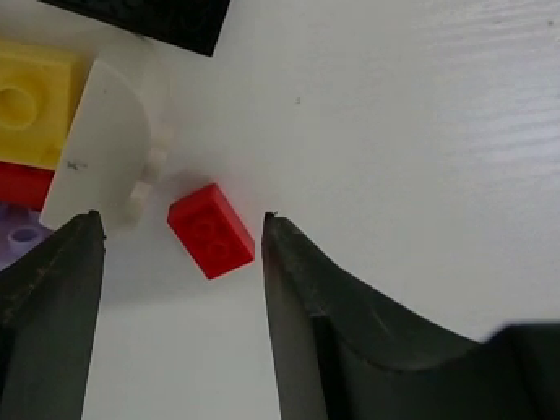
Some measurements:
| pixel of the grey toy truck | Not in the image |
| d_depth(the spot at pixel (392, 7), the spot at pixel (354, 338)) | 8 cm |
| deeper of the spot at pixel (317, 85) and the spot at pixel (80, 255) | The spot at pixel (317, 85) |
